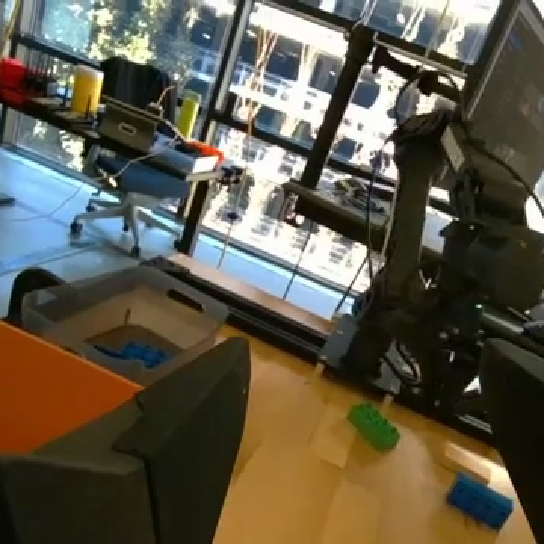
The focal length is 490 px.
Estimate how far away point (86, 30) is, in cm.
355.3
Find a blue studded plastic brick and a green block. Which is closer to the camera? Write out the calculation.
Blue studded plastic brick: pixel (479, 500), depth ≈ 53.8 cm
Green block: pixel (366, 417), depth ≈ 61.9 cm
Compare the depths: 53.8 < 61.9
Closer to the camera: blue studded plastic brick
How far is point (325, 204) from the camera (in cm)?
118.4
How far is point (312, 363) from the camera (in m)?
0.724
